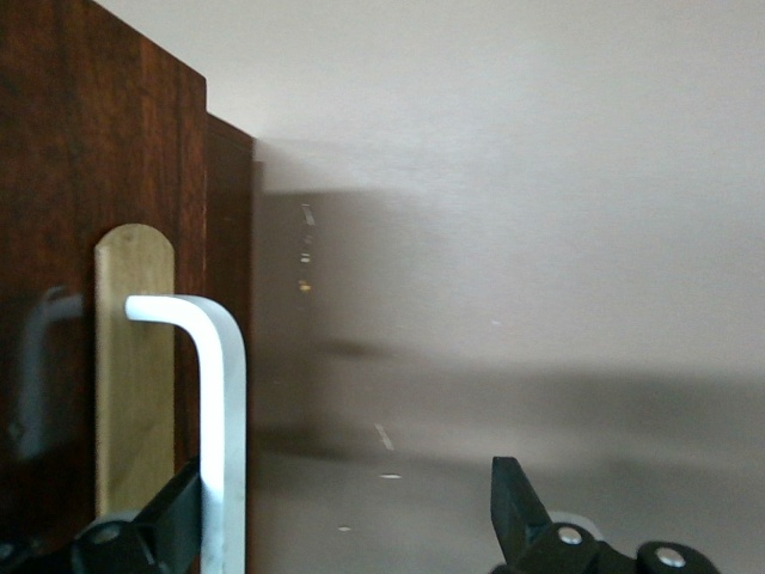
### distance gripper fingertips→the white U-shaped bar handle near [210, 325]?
~2.9in.

